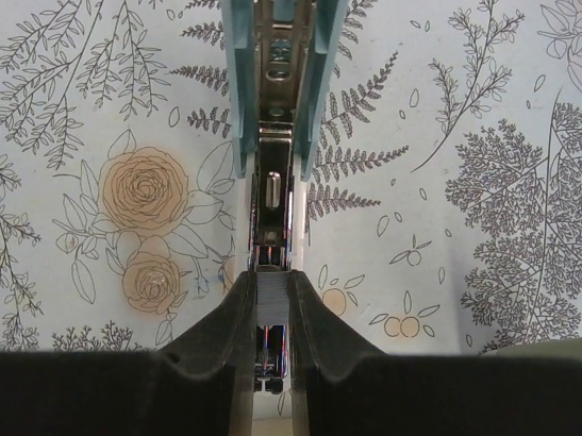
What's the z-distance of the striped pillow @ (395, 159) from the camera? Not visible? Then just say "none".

none

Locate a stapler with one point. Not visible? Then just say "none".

(278, 63)

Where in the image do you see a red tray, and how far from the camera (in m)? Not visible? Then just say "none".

none

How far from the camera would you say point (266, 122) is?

~0.145 meters.

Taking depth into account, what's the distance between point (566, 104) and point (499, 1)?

~0.057 meters.

